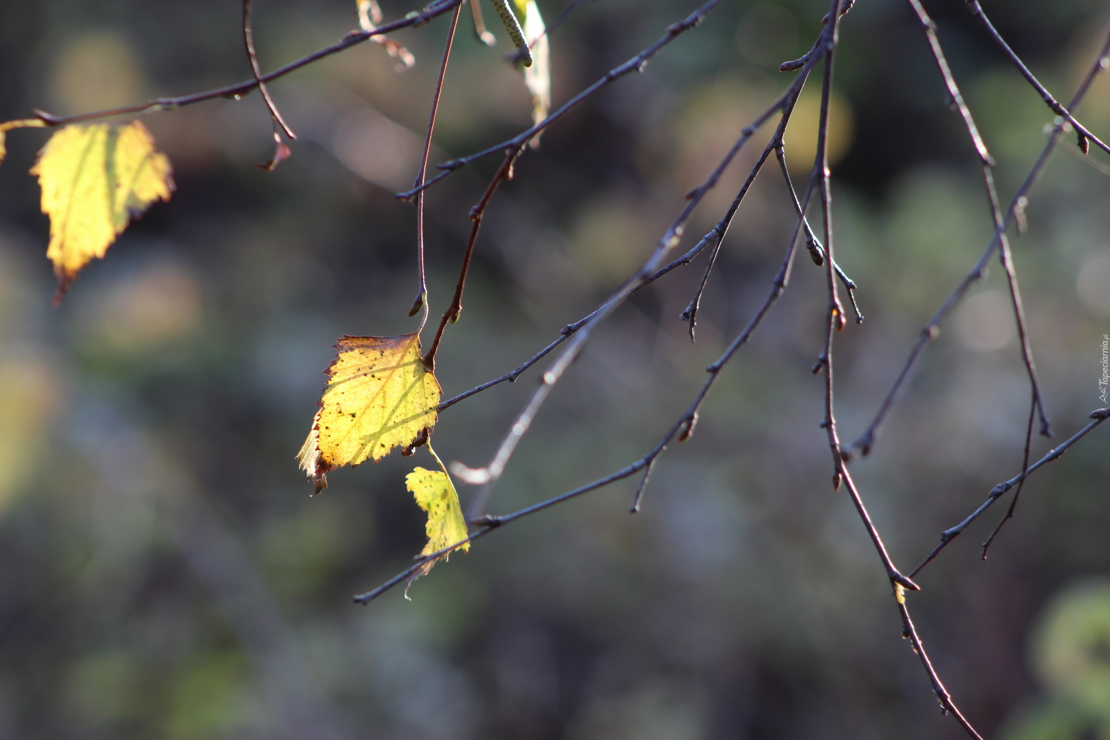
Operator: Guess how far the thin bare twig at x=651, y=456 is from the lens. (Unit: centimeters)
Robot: about 19.4 cm
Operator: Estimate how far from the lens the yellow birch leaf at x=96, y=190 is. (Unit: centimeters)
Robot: about 20.8 cm
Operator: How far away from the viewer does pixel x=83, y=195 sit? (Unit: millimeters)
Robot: about 208 mm
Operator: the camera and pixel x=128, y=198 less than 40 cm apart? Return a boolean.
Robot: true
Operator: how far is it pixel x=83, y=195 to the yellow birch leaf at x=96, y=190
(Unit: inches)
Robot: about 0.1 in
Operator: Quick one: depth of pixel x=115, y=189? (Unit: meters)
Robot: about 0.209 m
